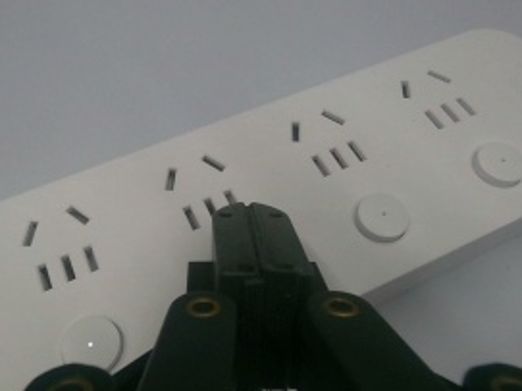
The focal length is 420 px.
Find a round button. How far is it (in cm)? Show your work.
Location: (382, 216)
Opposite edges: (355, 218), (409, 218)
Size in pixels = 409 - 355 = 54 px
True size ≈ 1.5 cm
Distance from the camera = focal length * true size / size in pixels = 420 * 1.5 / 54 = 11.7 cm
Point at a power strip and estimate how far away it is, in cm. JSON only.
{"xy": [422, 155], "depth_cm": 12.7}
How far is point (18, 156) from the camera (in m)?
0.167
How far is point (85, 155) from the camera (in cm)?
16.7
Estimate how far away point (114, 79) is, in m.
0.186
